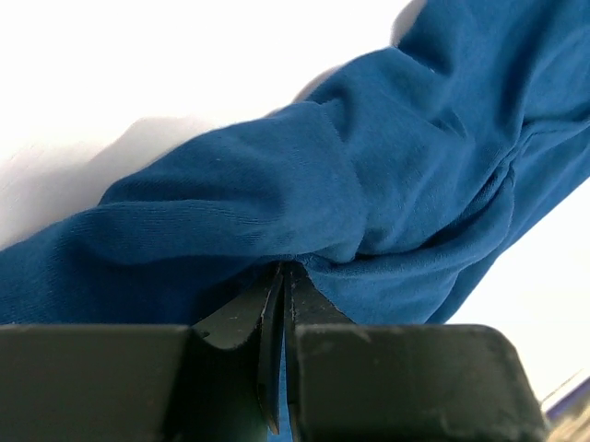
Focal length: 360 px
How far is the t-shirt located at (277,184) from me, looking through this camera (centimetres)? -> roughly 11.1 cm
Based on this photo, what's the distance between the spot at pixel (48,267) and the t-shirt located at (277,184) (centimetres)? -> roughly 6.9 cm
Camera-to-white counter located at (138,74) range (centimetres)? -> roughly 9.5 cm
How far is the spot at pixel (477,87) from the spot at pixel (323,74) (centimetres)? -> roughly 7.3 cm
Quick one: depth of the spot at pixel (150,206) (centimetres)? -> roughly 10.3 cm
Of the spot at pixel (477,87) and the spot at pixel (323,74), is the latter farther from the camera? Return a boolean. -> false
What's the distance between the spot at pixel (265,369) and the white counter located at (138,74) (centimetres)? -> roughly 8.1 cm
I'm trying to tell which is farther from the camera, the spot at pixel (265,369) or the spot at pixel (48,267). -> the spot at pixel (48,267)
